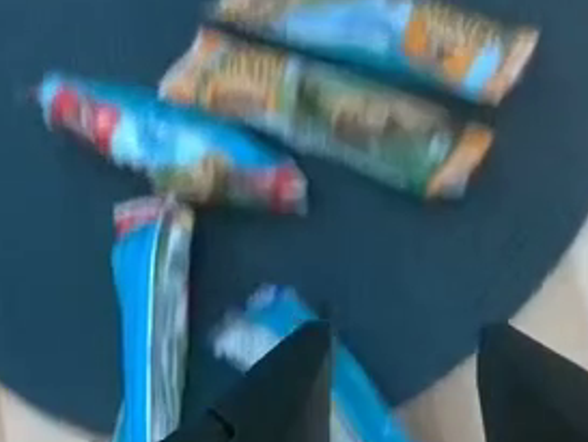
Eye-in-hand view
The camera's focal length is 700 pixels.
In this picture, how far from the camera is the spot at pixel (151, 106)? 31.4 cm, roughly.
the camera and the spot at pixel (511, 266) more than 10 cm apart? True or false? true
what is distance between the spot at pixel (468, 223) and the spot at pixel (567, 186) ~4.1 cm
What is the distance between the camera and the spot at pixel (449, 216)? 28.0 cm or so.
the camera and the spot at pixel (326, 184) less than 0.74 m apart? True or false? true
